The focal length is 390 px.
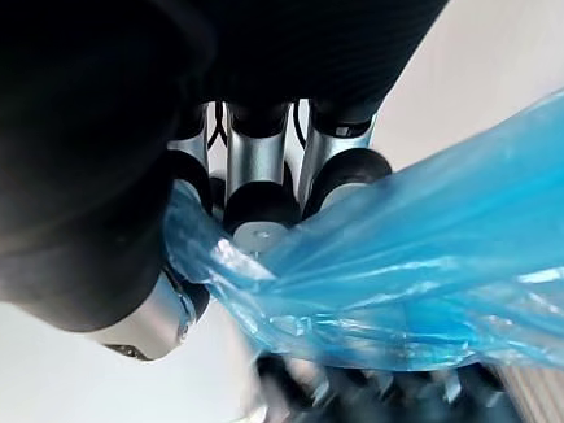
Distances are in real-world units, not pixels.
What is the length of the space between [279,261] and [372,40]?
49 millimetres

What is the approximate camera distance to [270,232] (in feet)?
0.326

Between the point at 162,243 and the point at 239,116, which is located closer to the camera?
the point at 162,243

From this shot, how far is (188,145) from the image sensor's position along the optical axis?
0.359 feet

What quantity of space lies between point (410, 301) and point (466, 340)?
2.2 cm

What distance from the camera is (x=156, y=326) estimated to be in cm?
9.5

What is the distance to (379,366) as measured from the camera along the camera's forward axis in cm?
10.5

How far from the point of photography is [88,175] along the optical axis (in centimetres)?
5.6

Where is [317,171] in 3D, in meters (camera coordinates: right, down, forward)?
(0.010, -0.011, 0.117)

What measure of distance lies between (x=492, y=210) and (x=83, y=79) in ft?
0.300

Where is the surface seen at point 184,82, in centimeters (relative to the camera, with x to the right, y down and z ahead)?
(-1.6, -2.1, 6.5)

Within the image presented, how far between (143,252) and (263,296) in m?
0.033

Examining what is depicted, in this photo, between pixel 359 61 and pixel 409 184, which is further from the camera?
pixel 409 184

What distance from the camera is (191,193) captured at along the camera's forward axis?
0.107m

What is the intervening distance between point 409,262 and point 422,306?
0.014 metres

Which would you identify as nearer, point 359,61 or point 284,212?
point 359,61

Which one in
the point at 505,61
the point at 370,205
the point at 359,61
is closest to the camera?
the point at 359,61

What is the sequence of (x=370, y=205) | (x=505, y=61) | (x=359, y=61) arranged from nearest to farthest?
(x=359, y=61)
(x=370, y=205)
(x=505, y=61)

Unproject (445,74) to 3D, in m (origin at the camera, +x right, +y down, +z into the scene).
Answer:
(0.221, -0.187, 0.589)

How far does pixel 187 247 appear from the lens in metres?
0.097

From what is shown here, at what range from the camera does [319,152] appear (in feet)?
0.378

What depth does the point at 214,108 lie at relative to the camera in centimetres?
13.5

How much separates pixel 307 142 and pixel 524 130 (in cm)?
5.5
